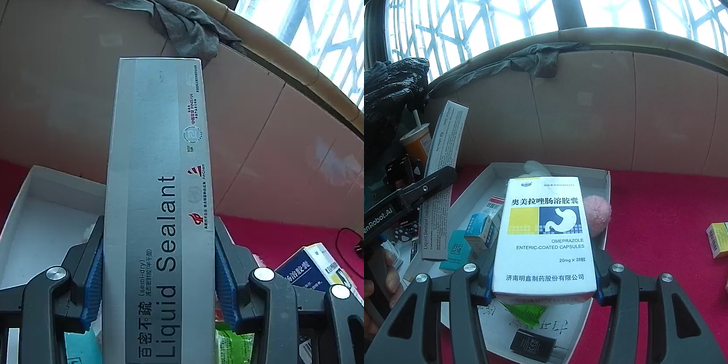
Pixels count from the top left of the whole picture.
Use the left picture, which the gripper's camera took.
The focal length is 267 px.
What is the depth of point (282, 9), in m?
0.506
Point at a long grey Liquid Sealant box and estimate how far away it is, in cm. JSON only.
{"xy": [159, 225], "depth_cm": 9.8}
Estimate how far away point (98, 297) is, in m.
0.084
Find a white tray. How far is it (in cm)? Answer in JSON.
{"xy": [23, 220], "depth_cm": 25.1}
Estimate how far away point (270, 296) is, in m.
0.066
